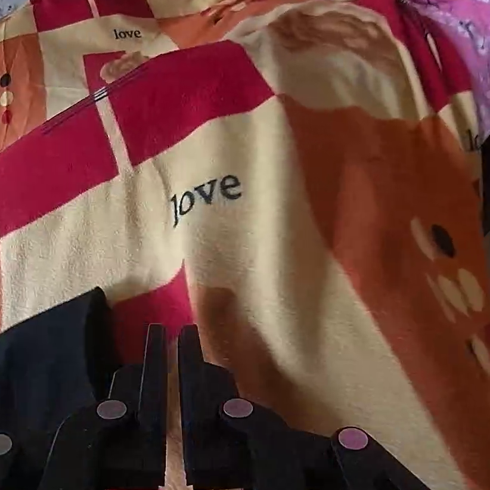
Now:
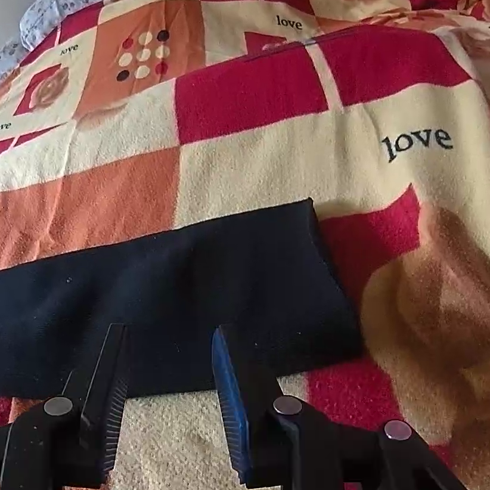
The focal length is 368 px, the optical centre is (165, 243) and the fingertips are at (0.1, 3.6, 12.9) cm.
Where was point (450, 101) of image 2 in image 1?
[247, 131]
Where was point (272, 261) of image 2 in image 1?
[63, 364]
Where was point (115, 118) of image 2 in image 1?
out of view
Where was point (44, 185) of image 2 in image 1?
out of view
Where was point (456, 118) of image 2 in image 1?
[250, 154]
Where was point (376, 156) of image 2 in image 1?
[164, 220]
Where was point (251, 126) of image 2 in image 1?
[52, 207]
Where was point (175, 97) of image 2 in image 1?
out of view
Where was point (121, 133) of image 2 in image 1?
out of view
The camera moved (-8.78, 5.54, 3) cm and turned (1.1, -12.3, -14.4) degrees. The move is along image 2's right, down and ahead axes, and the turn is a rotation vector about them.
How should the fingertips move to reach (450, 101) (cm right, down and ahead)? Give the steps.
Same point in image 1: (247, 131)
Lens distortion: too large to triangulate
Estimated depth ≈ 19.5 cm
Right of the camera ≈ 21.1 cm
Down from the camera ≈ -10.5 cm
From the fingertips = (right, down, depth) - fingertips = (21.1, -10.5, 19.5) - (0.1, 3.6, 12.9) = (21.0, -14.1, 6.6) cm
Would closing now pinch that exact spot? no
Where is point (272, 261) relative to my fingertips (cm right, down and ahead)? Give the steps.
Same point in image 1: (63, 364)
Lens distortion: too large to triangulate
Estimated depth ≈ 18.1 cm
Right of the camera ≈ 5.5 cm
Down from the camera ≈ 0.9 cm
From the fingertips = (right, down, depth) - fingertips = (5.5, 0.9, 18.1) - (0.1, 3.6, 12.9) = (5.4, -2.7, 5.2) cm
Would closing now pinch that exact spot? no
